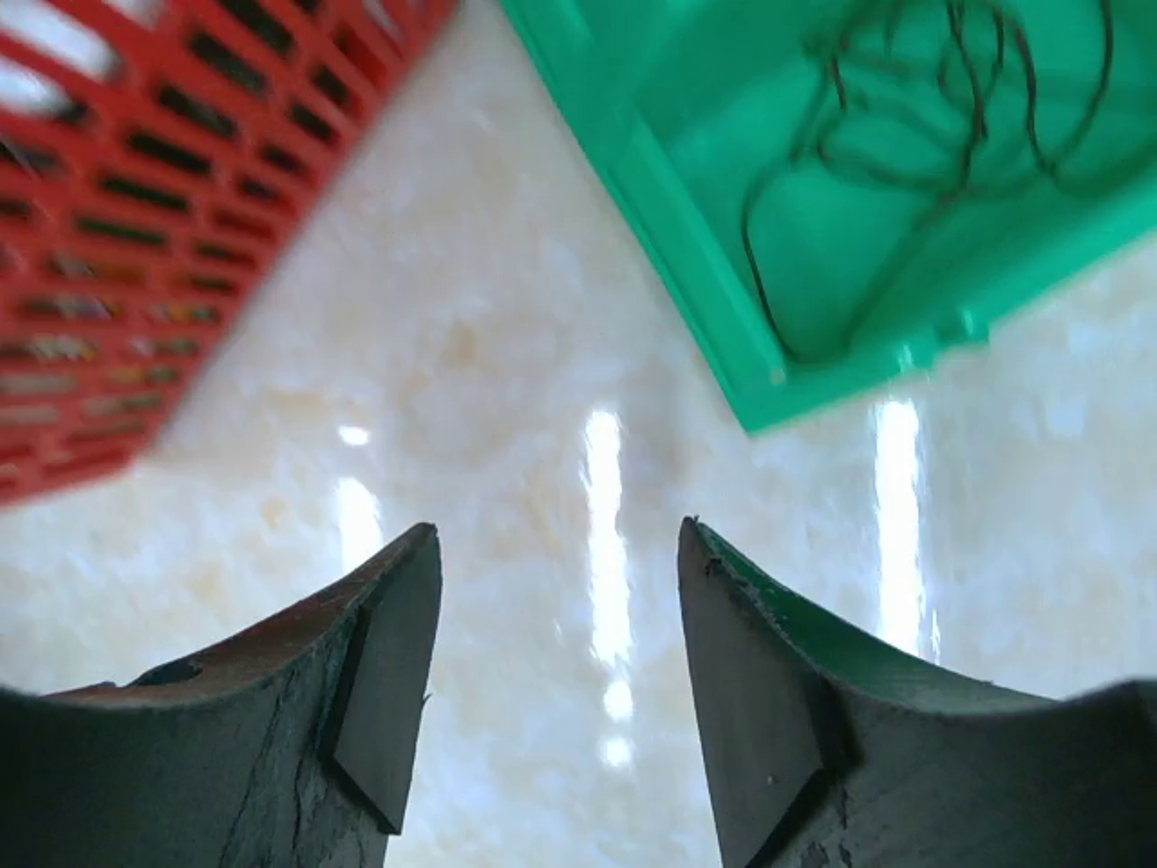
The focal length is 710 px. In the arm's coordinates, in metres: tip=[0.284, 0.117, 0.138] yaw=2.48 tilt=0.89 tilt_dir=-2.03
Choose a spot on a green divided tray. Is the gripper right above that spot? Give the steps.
Green divided tray: at (850, 181)
Spot straight below the gripper: (641, 492)
Offset right in the image ≈ 0.075 m
Offset up in the image ≈ 0.113 m
Image right, in the arm's axes = (cos(yaw), sin(yaw)) = (cos(2.48), sin(2.48)) = (-0.789, 0.614)
Image up, in the arm's axes = (-sin(yaw), cos(yaw)) = (-0.614, -0.789)
Move = offset right * image right + offset up * image up = 0.075 * (-0.789, 0.614) + 0.113 * (-0.614, -0.789) = (-0.129, -0.043) m
New position = tip + move = (0.284, 0.117) + (-0.129, -0.043) = (0.155, 0.074) m
Length of the move = sqrt((-0.129)^2 + (-0.043)^2) = 0.136 m
Lined up (within 0.02 m)? 0.136 >= 0.02, so no
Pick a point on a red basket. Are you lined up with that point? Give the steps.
Red basket: at (154, 198)
Spot straight below the gripper: (641, 492)
Offset right in the image ≈ -0.136 m
Offset up in the image ≈ 0.092 m
Image right, in the arm's axes = (cos(yaw), sin(yaw)) = (cos(2.48), sin(2.48)) = (-0.789, 0.614)
Image up, in the arm's axes = (-sin(yaw), cos(yaw)) = (-0.614, -0.789)
Move = offset right * image right + offset up * image up = -0.136 * (-0.789, 0.614) + 0.092 * (-0.614, -0.789) = (0.051, -0.156) m
New position = tip + move = (0.284, 0.117) + (0.051, -0.156) = (0.335, -0.039) m
Length of the move = sqrt(0.051^2 + (-0.156)^2) = 0.164 m
Lined up (within 0.02 m)? 0.164 >= 0.02, so no
